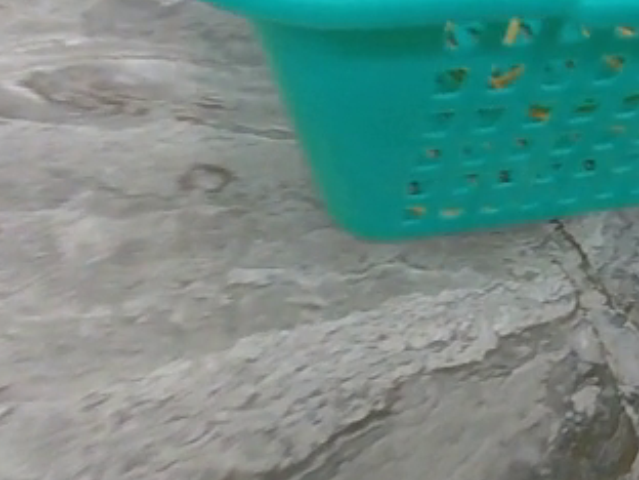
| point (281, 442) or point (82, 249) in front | Point (281, 442) |
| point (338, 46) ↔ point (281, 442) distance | 9.3 centimeters |
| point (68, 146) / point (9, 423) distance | 8.6 centimeters |
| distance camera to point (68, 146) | 24.1 centimeters |
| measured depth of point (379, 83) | 14.5 centimeters |
